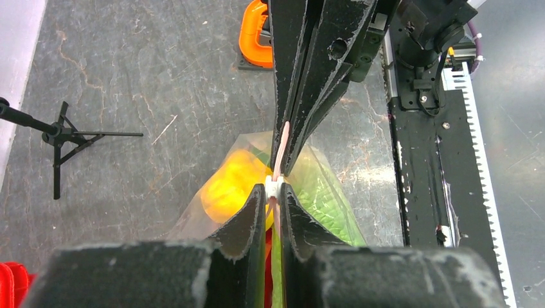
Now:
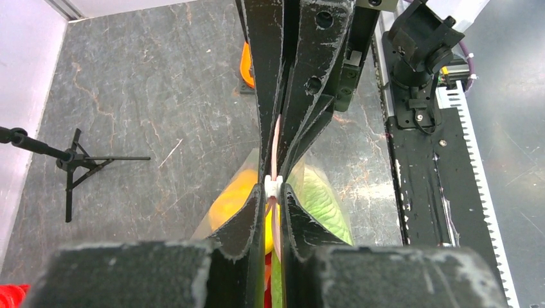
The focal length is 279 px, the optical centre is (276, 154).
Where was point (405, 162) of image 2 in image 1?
[407, 144]
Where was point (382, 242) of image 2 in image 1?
[381, 224]
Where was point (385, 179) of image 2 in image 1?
[386, 161]
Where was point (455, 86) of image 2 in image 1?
[460, 68]
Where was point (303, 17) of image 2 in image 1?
out of view
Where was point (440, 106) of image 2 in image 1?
[445, 88]
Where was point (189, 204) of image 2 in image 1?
[184, 182]
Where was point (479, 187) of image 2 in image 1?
[480, 171]
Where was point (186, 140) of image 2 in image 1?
[180, 116]
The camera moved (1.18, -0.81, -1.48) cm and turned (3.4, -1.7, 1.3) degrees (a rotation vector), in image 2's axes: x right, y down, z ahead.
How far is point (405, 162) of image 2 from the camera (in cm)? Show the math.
Match in image 1: (407, 144)
Lens distortion: small
Corrected for the turn = (407, 144) rotated by (-3.4, 1.7, -1.3) degrees = (417, 157)
Parallax in x = 417 − 405 = 12 px
Pixels from centre = 417 − 276 = 141 px
Depth = (focal length × move right − pixels from centre × move ahead) ÷ parallax = (279 × 1.18 − 141 × (-1.48)) ÷ 12 = (329.22 − (-208.68)) ÷ 12 = 537.9 ÷ 12 = 44.8 cm
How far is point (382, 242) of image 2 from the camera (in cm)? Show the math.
Match in image 1: (381, 224)
Lens distortion: small
Corrected for the turn = (381, 224) rotated by (-3.4, 1.7, -1.3) degrees = (394, 240)
Parallax in x = 394 − 382 = 12 px
Pixels from centre = 394 − 276 = 118 px
Depth = (focal length × move right − pixels from centre × move ahead) ÷ parallax = (279 × 1.18 − 118 × (-1.48)) ÷ 12 = (329.22 − (-174.64)) ÷ 12 = 503.86 ÷ 12 = 42.0 cm
